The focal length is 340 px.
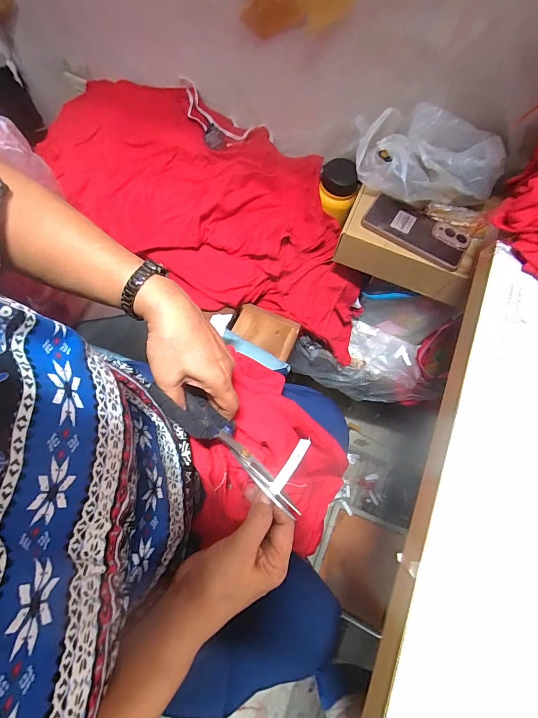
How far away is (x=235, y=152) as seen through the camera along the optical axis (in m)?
0.66

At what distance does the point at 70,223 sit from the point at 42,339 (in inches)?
5.96

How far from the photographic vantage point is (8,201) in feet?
0.93

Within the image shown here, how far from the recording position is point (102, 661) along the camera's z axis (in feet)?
0.64

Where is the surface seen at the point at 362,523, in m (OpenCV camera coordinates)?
(0.236, 0.415, 0.871)

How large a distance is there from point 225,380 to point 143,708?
23.7cm

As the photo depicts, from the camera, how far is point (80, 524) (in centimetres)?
20.0

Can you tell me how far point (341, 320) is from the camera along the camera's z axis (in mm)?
698

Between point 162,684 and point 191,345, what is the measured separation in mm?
247

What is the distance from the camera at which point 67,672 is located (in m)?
0.17

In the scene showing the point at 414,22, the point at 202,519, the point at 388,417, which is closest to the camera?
the point at 202,519

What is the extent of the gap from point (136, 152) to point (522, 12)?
57.8cm

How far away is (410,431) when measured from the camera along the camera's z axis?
3.451 ft

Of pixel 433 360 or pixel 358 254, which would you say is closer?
pixel 358 254

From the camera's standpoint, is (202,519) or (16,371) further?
(202,519)

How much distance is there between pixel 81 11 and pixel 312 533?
107.3cm

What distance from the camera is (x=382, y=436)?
1033 millimetres

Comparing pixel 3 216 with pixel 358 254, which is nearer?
pixel 3 216

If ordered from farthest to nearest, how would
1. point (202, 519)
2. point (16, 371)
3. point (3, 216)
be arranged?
point (202, 519) > point (3, 216) > point (16, 371)

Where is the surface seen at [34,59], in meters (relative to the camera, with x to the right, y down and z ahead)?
(-0.542, -0.692, 0.796)

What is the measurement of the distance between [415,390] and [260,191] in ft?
1.62

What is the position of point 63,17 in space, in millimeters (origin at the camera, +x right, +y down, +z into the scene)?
(-422, -699, 706)

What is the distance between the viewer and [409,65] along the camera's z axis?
52.7 cm
